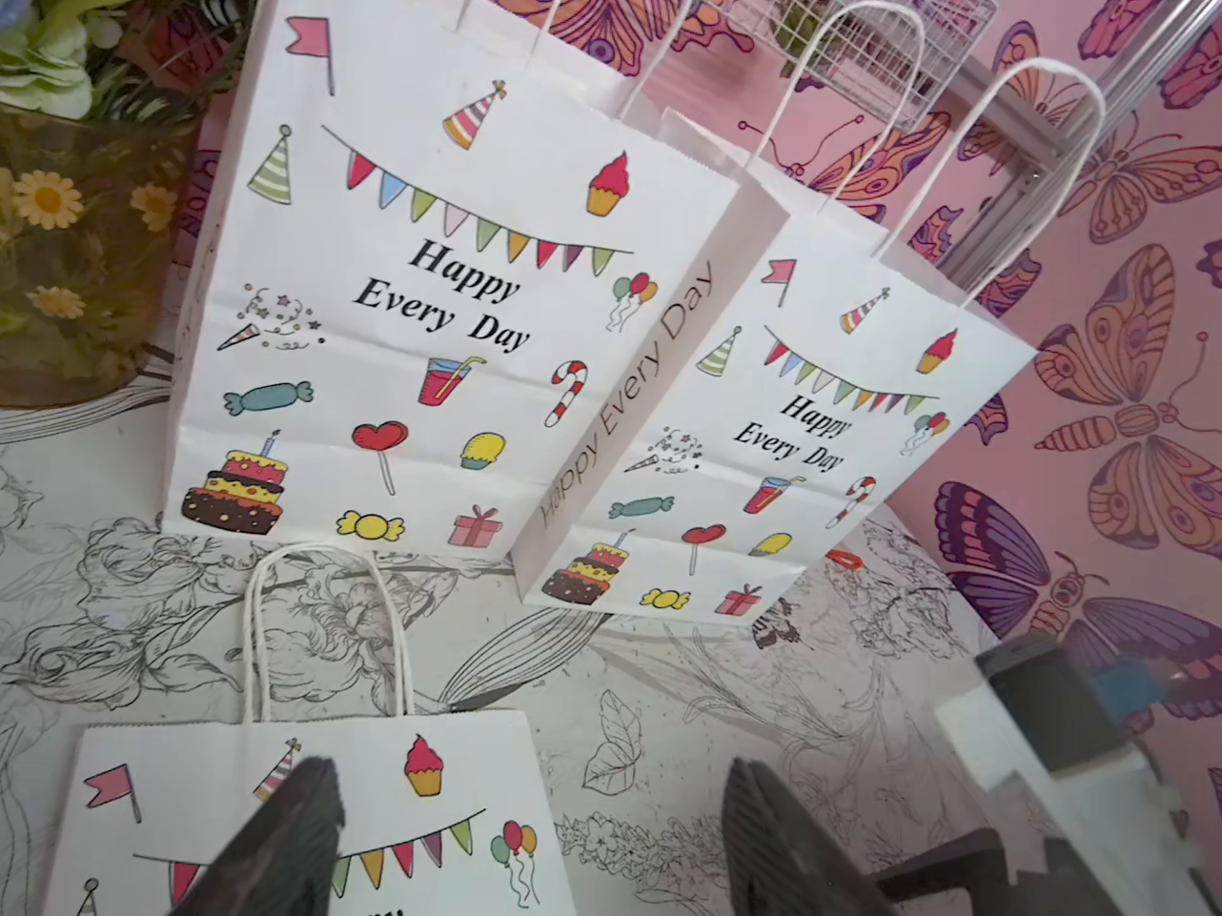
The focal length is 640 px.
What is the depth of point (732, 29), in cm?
56.0
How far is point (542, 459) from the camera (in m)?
0.39
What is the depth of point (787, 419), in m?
0.36
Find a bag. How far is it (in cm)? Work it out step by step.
Pixel: (444, 239)
Edge pixels: (210, 207), (654, 317)
Size in the image = sqrt((654 - 210)^2 + (317 - 207)^2) = 457 px
Actual size ≈ 20.7 cm
Depth = focal length * actual size / size in the image = 640 * 20.7 / 457 = 29.0 cm
